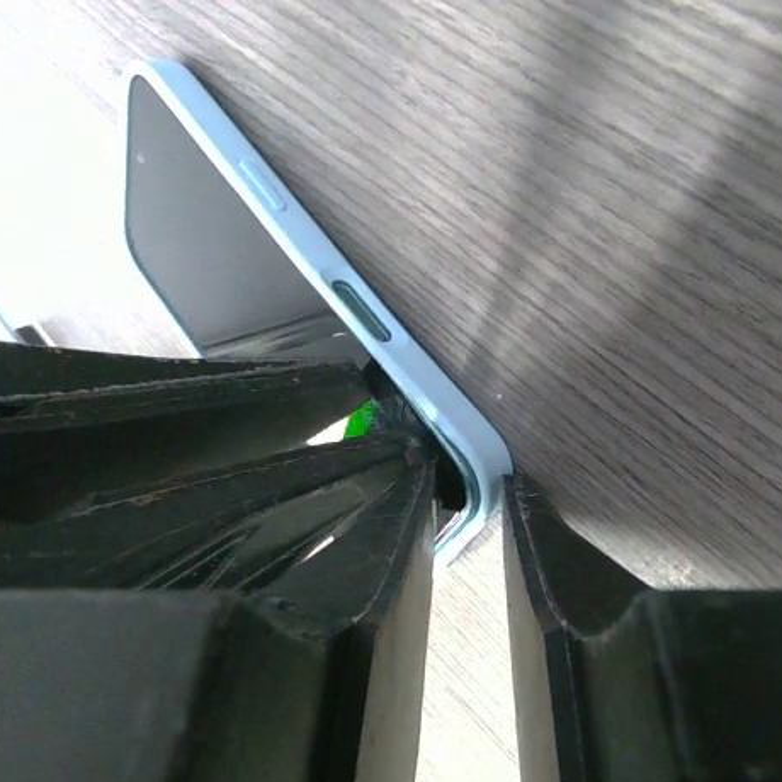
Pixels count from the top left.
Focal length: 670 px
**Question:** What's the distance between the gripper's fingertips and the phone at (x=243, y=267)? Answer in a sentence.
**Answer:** The phone at (x=243, y=267) lies roughly 8.2cm from the fingertips.

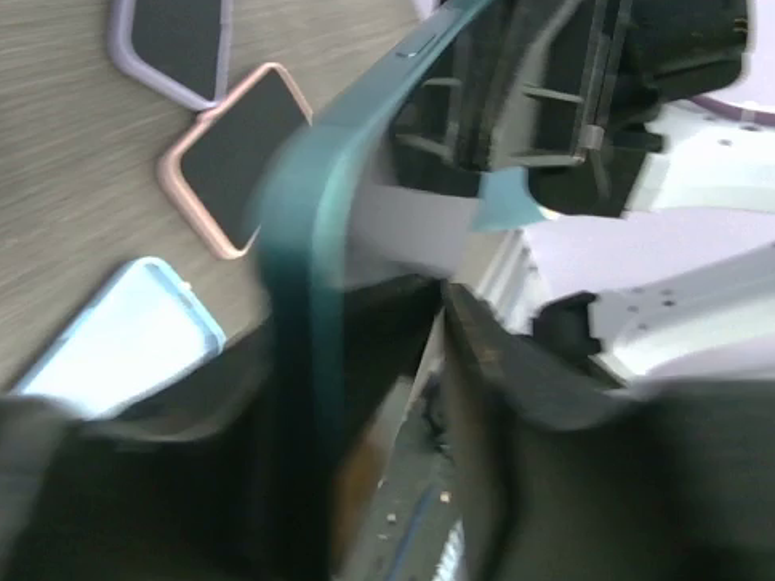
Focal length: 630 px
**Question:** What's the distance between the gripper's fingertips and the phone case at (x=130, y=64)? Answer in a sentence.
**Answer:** The phone case at (x=130, y=64) lies roughly 25.8cm from the fingertips.

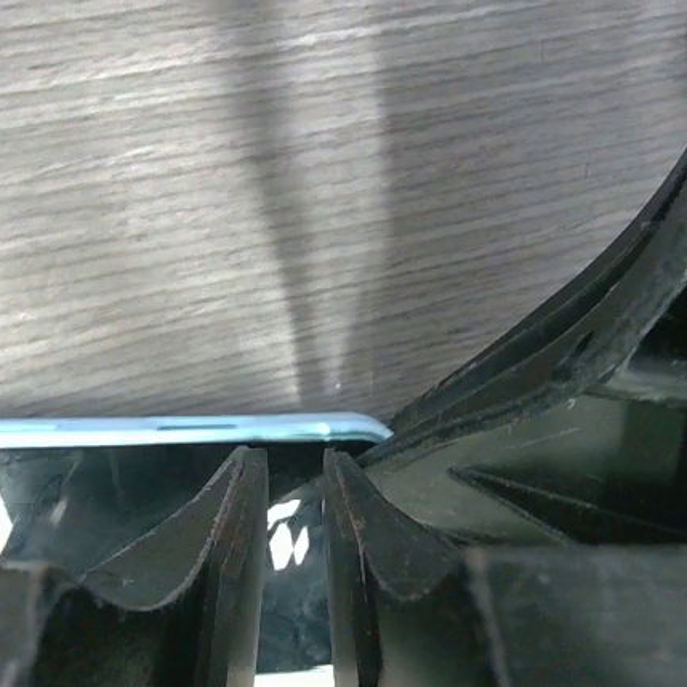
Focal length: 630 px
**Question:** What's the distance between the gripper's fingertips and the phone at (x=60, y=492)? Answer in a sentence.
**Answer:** The phone at (x=60, y=492) lies roughly 5.7cm from the fingertips.

